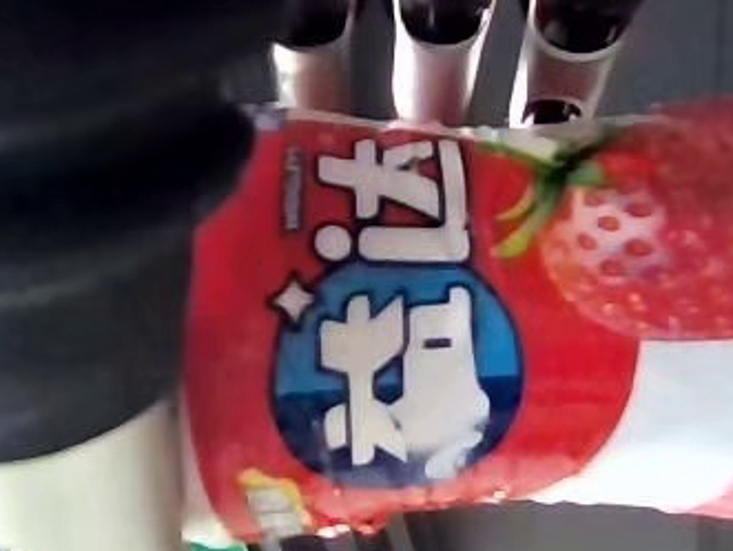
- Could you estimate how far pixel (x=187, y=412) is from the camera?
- Roughly 8.5 cm from the viewpoint.
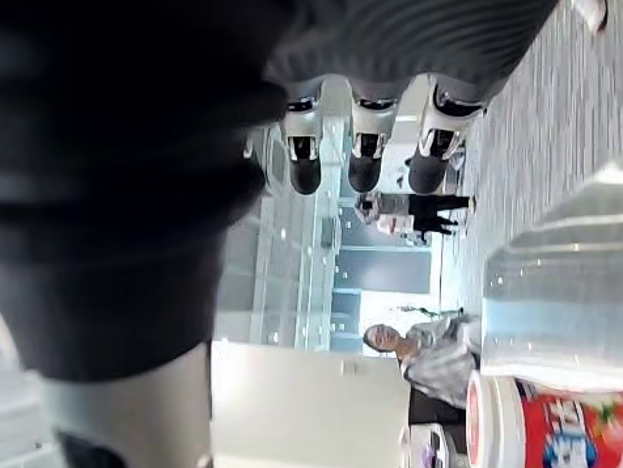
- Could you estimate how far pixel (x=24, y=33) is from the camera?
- Roughly 4.1 cm from the viewpoint.
